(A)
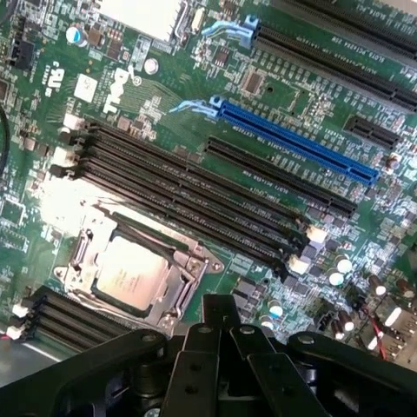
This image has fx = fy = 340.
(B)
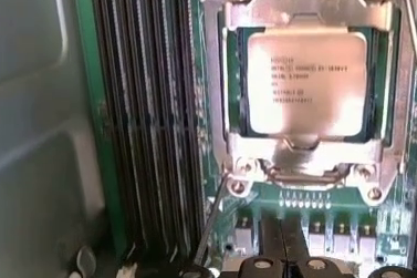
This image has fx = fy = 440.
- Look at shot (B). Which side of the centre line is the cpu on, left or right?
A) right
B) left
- A
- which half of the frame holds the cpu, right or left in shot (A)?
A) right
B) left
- B
